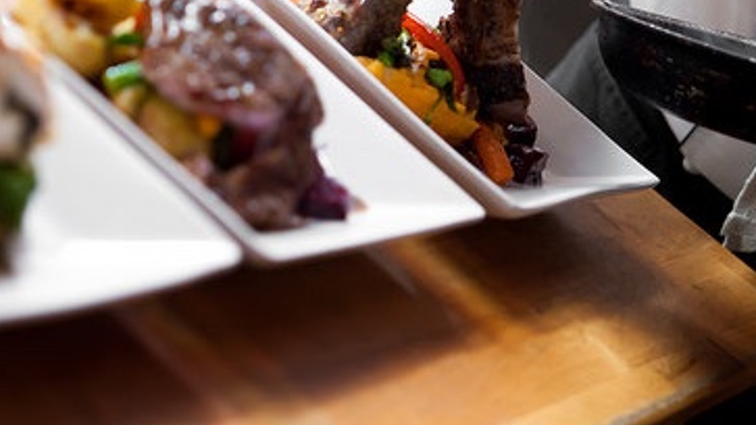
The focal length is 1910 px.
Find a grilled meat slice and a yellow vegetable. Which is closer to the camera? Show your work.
Grilled meat slice: pixel (234, 92), depth ~ 75.7 cm
Yellow vegetable: pixel (425, 101), depth ~ 96.5 cm
Comparison: 75.7 < 96.5
Closer: grilled meat slice
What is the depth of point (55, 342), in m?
0.685
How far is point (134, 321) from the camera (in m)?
0.713
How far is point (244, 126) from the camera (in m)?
0.756
